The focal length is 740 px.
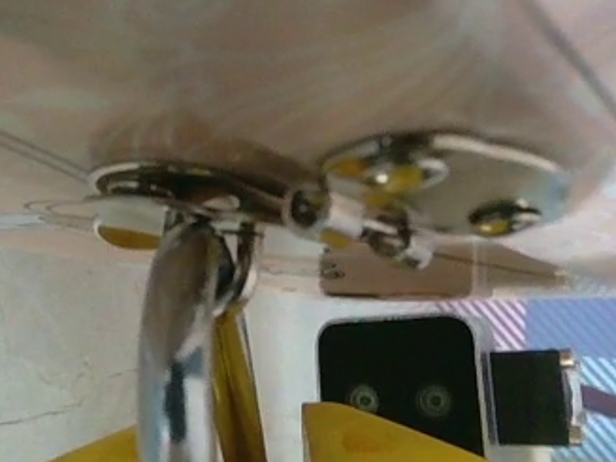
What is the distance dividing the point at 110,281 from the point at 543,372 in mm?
117

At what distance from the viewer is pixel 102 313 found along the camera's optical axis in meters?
0.21

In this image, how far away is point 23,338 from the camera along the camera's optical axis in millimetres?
178

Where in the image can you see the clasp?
[210, 189]

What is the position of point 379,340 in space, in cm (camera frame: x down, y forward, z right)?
(2.7, 19.4, 1.8)

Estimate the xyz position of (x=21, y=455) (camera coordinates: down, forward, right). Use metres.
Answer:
(0.054, 0.180, -0.070)

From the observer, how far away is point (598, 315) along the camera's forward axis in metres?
0.71

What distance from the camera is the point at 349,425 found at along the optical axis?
85mm

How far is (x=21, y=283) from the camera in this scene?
6.92 inches

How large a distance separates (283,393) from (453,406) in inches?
6.66

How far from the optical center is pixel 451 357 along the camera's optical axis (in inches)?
7.36

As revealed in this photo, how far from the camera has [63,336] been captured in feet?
0.63

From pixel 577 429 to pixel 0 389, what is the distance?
0.452 ft

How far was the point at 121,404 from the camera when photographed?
0.723ft
